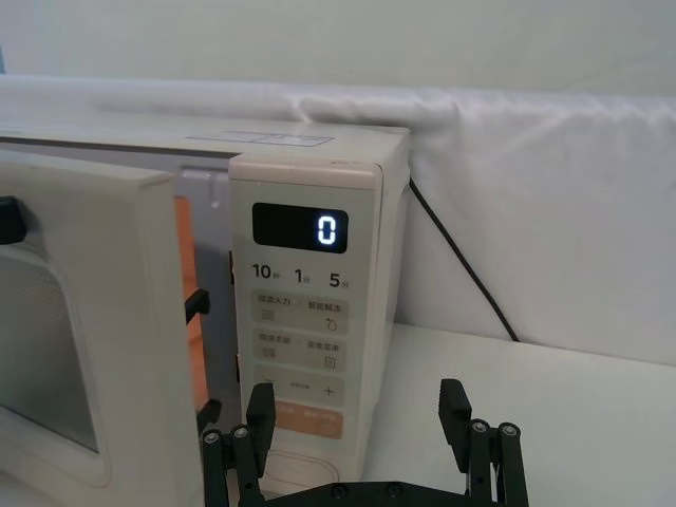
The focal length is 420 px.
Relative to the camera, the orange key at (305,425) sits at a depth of 267 millimetres.
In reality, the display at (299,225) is 23 millimetres wide.
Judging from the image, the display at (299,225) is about 52 millimetres long.
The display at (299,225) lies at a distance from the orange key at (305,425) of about 134 millimetres.
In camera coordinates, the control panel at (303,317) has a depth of 239 millimetres.
